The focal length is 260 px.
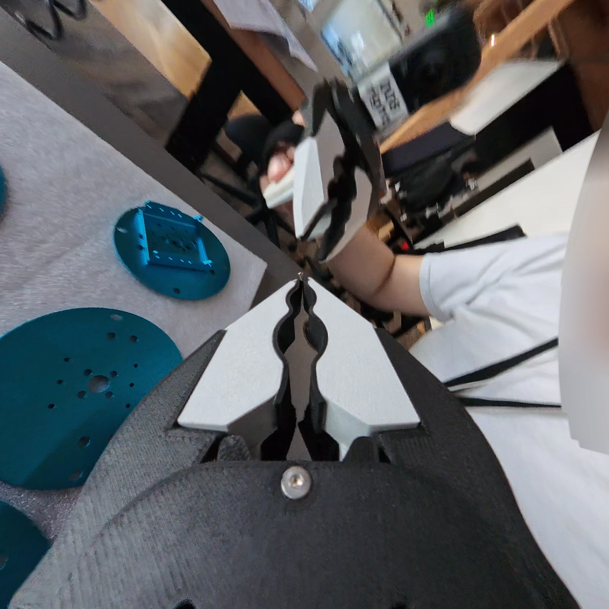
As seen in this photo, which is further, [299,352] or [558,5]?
[558,5]

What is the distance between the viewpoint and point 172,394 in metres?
0.07

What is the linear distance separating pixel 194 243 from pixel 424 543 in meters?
0.21

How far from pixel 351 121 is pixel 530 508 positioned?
0.31 metres

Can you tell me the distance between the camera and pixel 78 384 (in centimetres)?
11.5

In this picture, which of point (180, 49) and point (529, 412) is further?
point (180, 49)

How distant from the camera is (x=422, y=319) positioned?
104.1 cm

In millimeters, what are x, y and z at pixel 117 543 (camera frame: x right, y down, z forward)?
(-31, 40, 43)

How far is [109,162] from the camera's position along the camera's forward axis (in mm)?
183

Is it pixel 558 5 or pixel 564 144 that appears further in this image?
pixel 564 144

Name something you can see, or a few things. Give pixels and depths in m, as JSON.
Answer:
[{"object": "square block", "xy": [171, 250], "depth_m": 0.179}, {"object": "drilled plate", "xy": [75, 395], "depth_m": 0.113}]

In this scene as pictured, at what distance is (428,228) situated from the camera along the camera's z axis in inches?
141.45

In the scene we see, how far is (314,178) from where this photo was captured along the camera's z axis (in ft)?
0.49

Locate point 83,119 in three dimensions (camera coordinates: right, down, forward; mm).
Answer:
(-162, -136, 188)

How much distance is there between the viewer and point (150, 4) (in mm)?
1887

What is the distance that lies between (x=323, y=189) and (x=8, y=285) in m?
0.16

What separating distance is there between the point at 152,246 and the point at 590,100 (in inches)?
270.52

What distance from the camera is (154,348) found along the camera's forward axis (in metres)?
0.14
